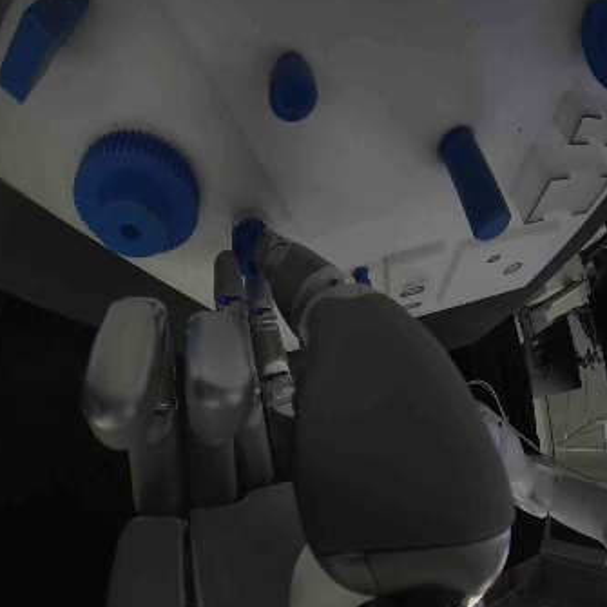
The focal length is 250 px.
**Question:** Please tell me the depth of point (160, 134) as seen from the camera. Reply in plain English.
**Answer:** Close to 8.4 cm.

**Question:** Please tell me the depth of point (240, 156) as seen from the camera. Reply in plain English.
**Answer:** Close to 10.2 cm.

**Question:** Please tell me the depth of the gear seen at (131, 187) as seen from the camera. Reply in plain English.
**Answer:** Close to 8.3 cm.

